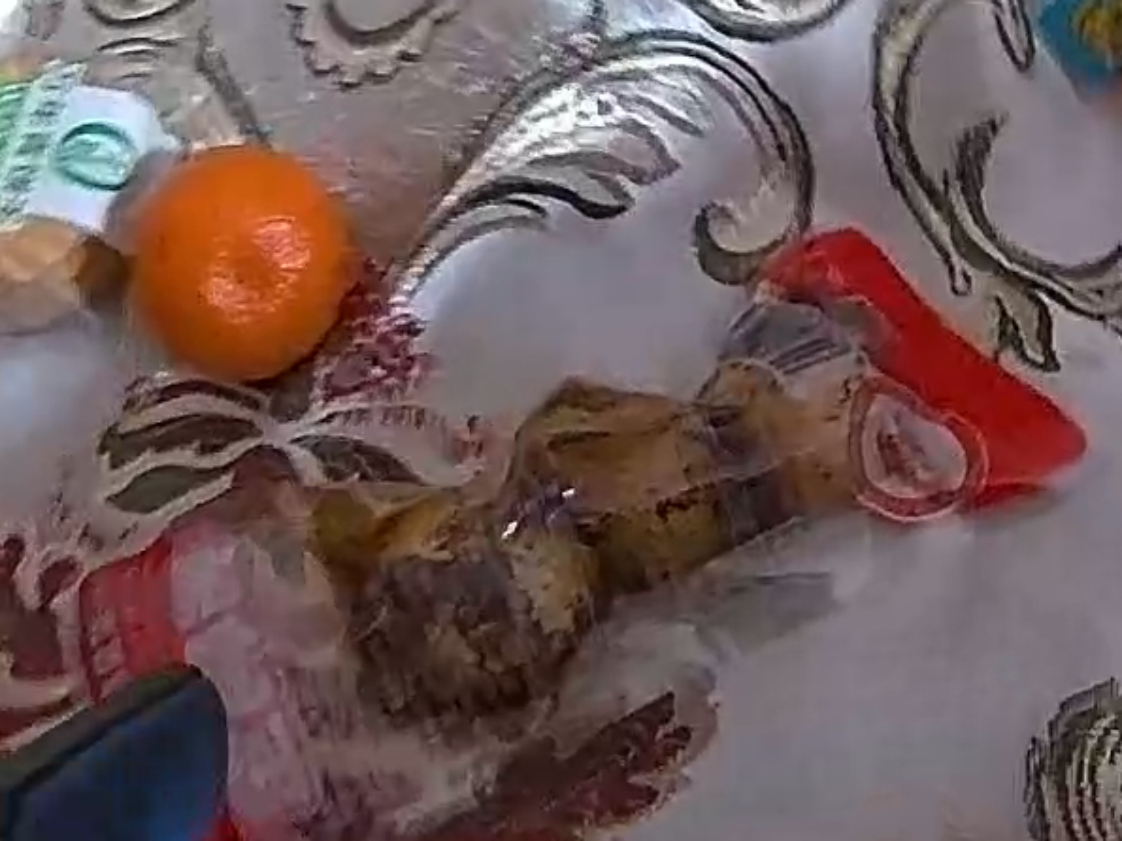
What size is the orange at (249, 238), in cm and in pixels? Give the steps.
Real span ≈ 3.8 cm
Opposite edges: (187, 364), (291, 157)
Span in pixels = √((291 - 187)² + (364 - 157)²) = 232 px
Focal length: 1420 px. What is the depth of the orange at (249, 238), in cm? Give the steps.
Depth = focal length × real span / span in pixels = 1420 × 3.8 / 232 = 23.3 cm
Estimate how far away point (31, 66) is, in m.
0.235
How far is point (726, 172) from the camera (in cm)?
23.2
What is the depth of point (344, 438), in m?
0.219
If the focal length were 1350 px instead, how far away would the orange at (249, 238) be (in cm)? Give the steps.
Depth = focal length × real span / span in pixels = 1350 × 3.8 / 232 = 22.1 cm
